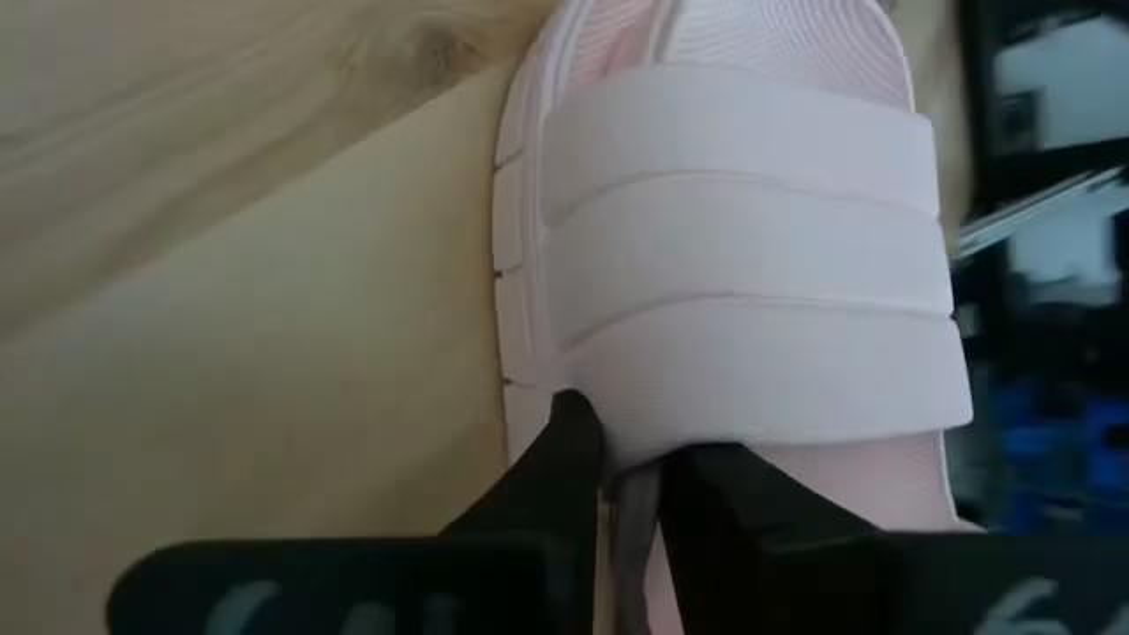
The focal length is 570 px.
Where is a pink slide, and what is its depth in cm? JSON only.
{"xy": [724, 263], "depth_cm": 10.2}
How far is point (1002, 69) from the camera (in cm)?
53.7
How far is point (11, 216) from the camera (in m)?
0.075
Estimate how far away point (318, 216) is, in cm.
10.5
